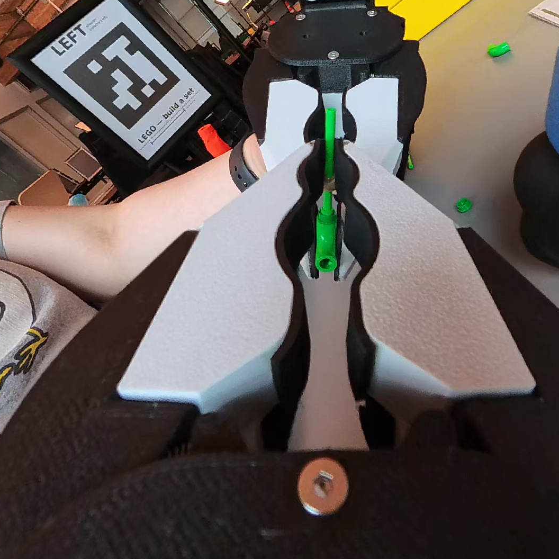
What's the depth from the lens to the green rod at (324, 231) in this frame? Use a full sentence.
Relative to the camera, the green rod at (324, 231) sits at a depth of 0.152 m.

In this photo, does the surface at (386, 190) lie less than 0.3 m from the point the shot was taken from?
yes

